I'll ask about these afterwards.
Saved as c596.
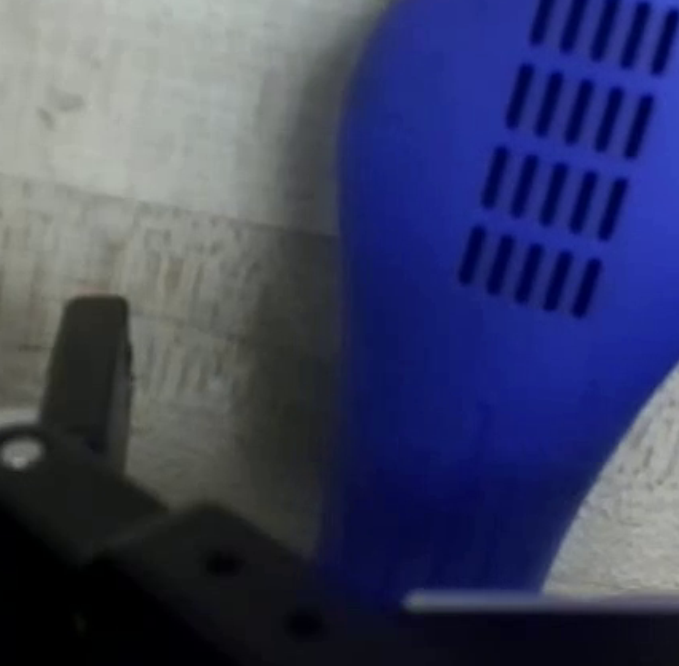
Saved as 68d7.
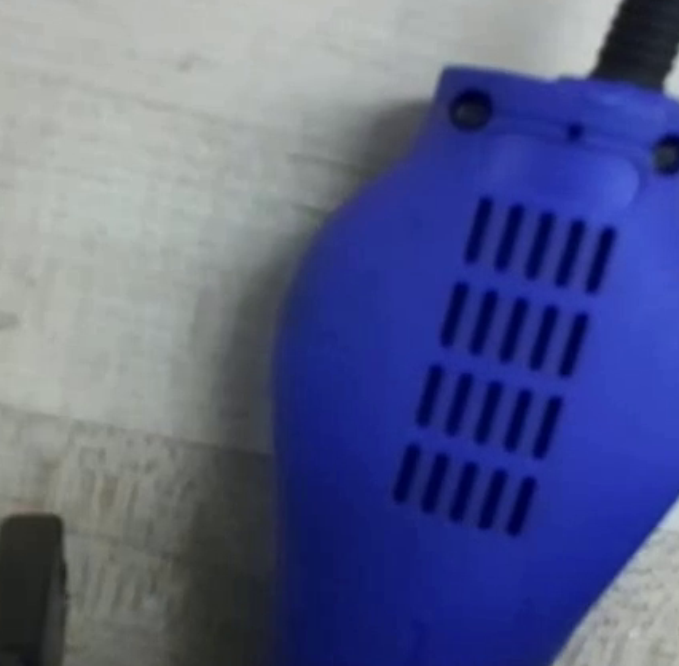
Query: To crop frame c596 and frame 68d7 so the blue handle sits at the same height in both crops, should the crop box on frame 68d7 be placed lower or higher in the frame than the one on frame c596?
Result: Lower
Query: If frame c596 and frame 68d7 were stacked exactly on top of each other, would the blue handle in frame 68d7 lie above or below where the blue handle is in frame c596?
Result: Below
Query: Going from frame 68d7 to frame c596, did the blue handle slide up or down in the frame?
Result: Up
